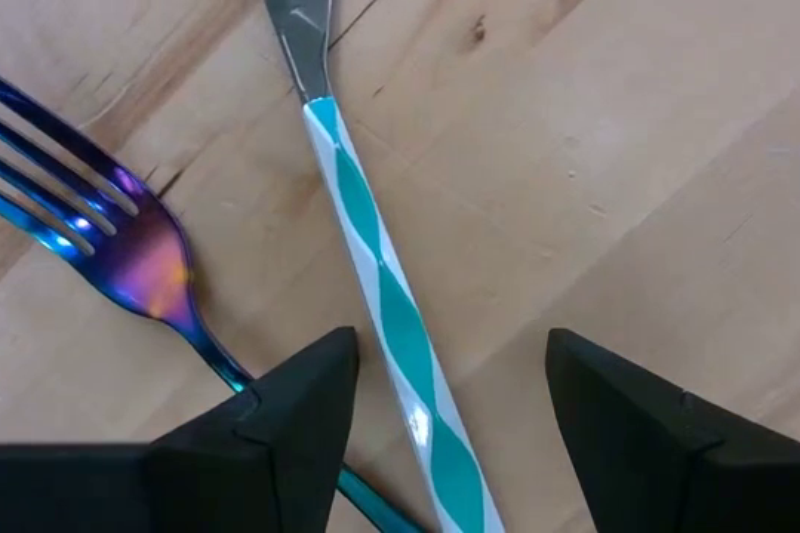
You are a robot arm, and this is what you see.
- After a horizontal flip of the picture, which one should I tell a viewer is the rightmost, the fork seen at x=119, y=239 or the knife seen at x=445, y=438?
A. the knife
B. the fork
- B
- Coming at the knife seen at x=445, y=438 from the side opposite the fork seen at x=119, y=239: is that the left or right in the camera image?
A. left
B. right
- B
